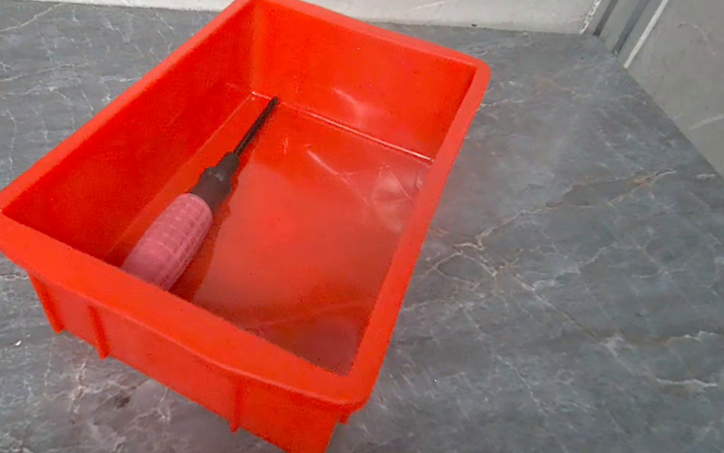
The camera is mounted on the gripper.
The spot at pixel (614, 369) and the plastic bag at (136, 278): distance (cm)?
I can't spot any plastic bag.
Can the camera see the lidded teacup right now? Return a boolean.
false
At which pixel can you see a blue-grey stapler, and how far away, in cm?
No blue-grey stapler in view, so I can't say.
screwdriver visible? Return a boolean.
true
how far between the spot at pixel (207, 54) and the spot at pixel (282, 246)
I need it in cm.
~9.6 centimeters
